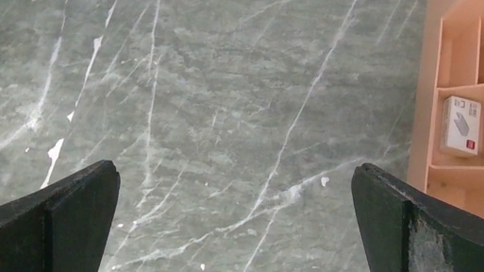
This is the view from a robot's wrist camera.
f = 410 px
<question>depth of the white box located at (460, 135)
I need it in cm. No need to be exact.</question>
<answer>38 cm</answer>
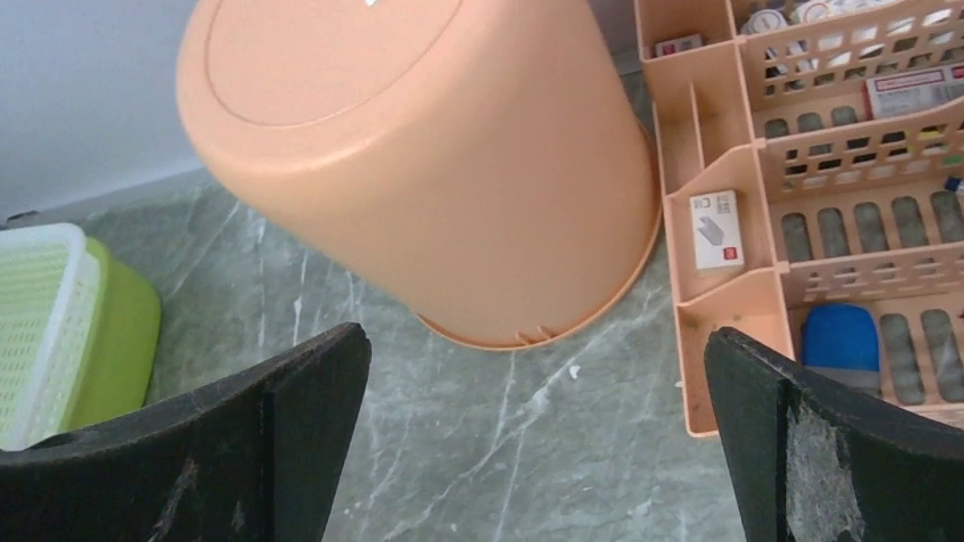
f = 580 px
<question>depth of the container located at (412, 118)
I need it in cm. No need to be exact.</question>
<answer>23 cm</answer>
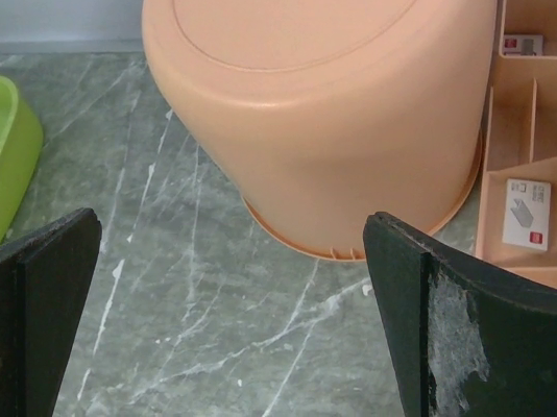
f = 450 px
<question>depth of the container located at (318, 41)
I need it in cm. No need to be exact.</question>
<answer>22 cm</answer>
